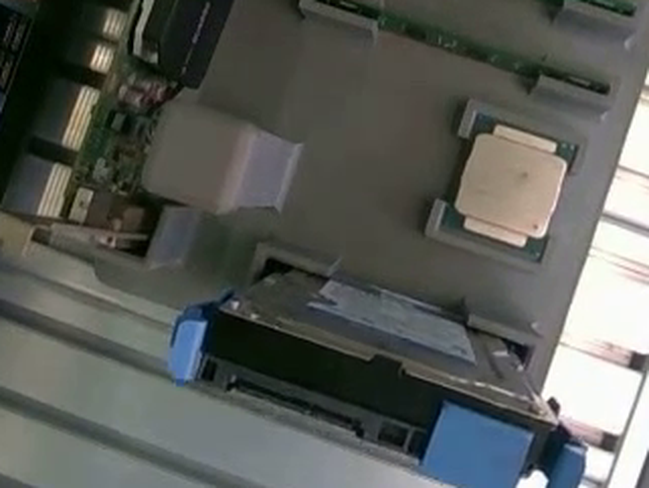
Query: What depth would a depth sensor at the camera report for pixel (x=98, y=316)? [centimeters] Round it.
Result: About 39 cm.
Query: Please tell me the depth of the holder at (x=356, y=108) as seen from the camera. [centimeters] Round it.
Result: The depth is 37 cm.
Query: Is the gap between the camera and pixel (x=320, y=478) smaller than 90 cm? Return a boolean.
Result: true
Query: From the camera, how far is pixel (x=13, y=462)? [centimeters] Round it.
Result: That's 40 cm.
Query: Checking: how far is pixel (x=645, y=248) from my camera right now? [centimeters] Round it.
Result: Close to 37 cm.
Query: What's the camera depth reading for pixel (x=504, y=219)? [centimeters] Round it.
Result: It's 35 cm away.
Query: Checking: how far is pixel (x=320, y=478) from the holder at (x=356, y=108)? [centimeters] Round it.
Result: ~18 cm
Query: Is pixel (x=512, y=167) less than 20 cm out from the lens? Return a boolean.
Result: false
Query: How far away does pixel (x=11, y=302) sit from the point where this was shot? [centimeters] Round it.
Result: Roughly 40 cm from the viewpoint.
